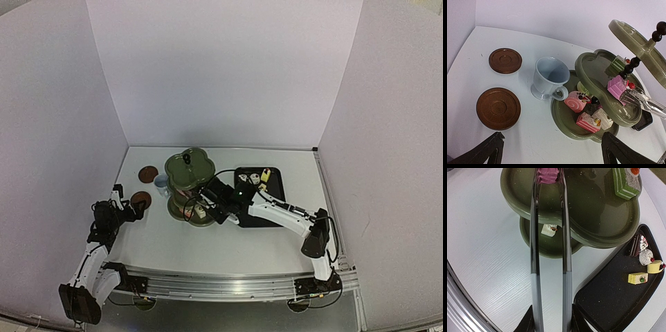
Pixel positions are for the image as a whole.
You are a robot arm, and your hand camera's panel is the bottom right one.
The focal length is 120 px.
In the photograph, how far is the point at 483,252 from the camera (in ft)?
0.82

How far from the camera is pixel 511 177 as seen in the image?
0.13 metres

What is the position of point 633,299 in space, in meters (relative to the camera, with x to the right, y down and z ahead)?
(0.272, 0.169, 0.312)

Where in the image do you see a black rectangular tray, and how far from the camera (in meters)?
(611, 298), 0.297 meters

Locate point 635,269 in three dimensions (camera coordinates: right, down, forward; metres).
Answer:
(0.259, 0.061, 0.313)

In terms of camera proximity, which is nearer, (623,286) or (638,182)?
(638,182)

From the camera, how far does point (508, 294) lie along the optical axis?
0.844 feet

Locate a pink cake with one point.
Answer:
[548,175]

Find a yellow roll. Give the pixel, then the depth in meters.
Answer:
(655,266), 0.285 meters

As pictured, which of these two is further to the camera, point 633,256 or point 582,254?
point 633,256

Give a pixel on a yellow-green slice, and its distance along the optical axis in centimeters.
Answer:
[638,278], 27.6 centimeters

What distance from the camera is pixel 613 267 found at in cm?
29.9

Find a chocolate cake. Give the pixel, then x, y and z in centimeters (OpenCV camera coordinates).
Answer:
(634, 246), at (24.1, -1.1, 29.5)

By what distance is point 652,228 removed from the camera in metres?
0.33

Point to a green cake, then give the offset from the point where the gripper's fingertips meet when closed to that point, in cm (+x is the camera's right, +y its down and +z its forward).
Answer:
(625, 182), offset (10.0, -14.7, 3.1)

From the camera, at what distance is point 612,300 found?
0.30 m

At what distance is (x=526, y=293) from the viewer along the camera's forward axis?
26.4cm

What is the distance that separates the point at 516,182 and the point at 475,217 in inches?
7.34

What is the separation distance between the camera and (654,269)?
290mm

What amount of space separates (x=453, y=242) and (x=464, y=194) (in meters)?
0.14

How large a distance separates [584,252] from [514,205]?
0.21 metres

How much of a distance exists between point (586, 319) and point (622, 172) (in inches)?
13.03
